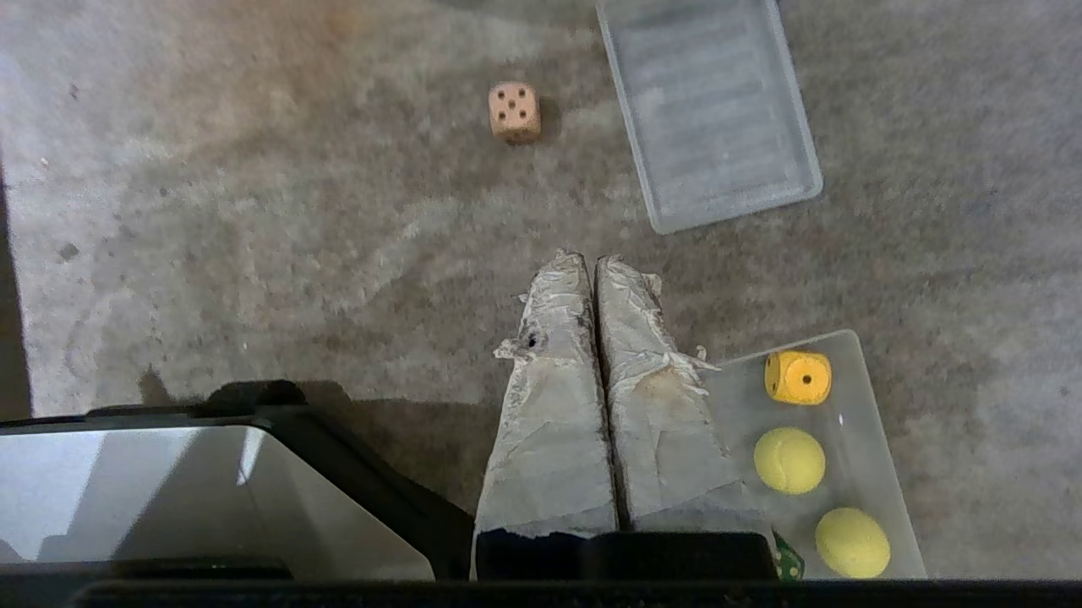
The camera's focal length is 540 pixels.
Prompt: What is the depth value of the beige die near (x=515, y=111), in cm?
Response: 55.9cm.

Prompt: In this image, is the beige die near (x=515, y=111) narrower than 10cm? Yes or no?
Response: Yes.

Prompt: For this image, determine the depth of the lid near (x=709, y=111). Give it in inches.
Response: 23.2in.

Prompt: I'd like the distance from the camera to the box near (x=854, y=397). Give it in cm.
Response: 53.0cm.

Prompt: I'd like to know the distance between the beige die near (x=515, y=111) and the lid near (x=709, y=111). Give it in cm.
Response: 21.3cm.

